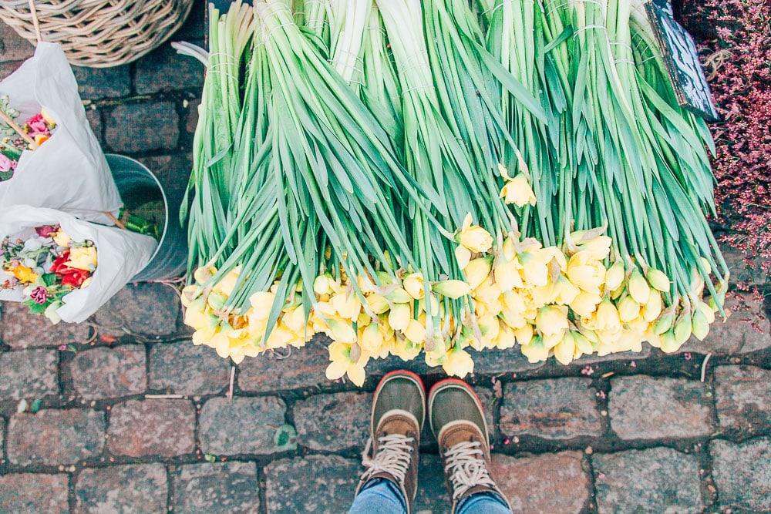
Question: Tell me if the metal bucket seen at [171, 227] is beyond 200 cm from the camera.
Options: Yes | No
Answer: No

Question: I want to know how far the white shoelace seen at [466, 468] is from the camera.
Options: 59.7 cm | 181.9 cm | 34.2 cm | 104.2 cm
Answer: 104.2 cm

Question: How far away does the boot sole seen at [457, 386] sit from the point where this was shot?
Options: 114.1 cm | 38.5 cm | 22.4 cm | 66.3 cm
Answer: 114.1 cm

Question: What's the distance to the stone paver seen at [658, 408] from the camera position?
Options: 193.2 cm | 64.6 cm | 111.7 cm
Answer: 111.7 cm

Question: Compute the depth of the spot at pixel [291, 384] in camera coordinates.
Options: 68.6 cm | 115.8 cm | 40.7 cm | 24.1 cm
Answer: 115.8 cm

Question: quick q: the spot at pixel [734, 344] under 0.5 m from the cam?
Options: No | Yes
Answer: No

